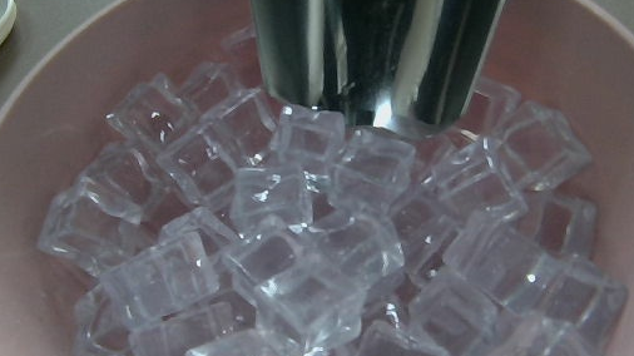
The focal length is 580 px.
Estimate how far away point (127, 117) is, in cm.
23.6
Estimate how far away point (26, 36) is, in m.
0.351
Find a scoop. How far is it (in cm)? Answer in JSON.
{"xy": [377, 5], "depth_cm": 11.7}
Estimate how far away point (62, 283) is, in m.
0.215
